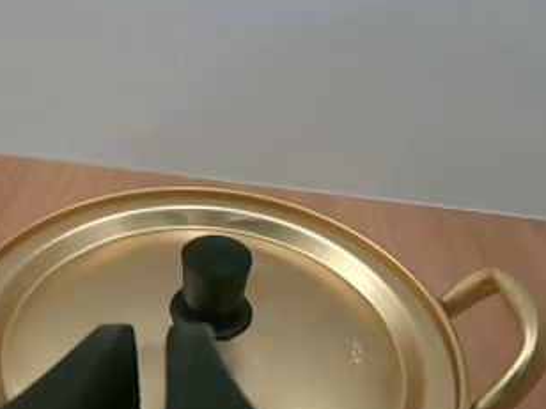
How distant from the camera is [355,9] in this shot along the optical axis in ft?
1.262

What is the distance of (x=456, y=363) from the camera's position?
0.754 ft

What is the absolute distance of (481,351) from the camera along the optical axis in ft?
1.126

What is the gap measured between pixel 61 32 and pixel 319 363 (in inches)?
10.45

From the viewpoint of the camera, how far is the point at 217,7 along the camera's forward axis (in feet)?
1.260

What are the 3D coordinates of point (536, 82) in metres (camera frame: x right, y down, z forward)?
(0.154, -0.072, 0.411)

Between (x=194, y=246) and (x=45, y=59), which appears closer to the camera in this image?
(x=194, y=246)

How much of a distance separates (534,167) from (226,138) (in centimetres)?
19.5

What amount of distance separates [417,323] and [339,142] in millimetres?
205

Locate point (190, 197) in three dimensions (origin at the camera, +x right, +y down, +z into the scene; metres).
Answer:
(-0.035, -0.003, 0.293)

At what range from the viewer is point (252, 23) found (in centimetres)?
38.9

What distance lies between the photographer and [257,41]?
0.396m

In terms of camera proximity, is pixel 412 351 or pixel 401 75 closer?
pixel 412 351

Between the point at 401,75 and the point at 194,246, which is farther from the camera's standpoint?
the point at 401,75

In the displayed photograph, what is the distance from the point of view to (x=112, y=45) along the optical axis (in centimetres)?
39.6

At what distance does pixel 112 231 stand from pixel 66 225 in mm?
18

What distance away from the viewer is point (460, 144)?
1.427ft

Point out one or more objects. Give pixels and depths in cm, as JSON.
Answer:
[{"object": "short black knob", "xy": [217, 284], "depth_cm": 21.1}]
